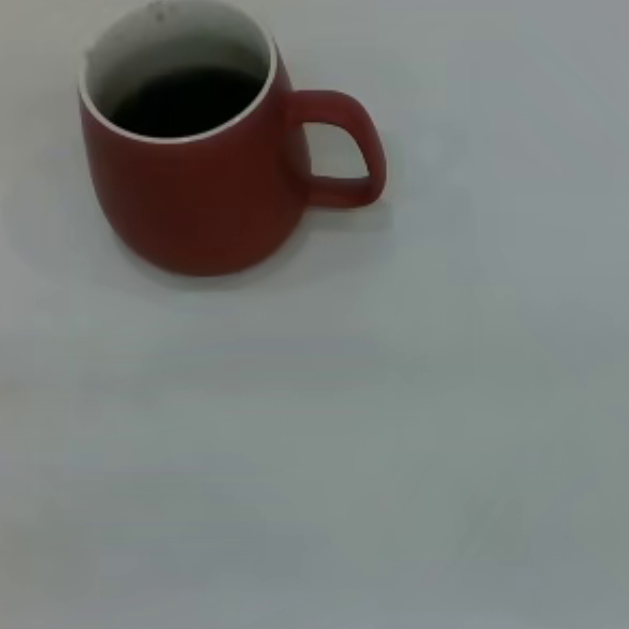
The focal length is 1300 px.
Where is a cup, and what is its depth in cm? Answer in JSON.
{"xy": [187, 151], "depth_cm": 45.7}
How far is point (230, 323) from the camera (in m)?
0.504
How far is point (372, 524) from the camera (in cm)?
45.6
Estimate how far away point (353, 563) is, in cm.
44.9
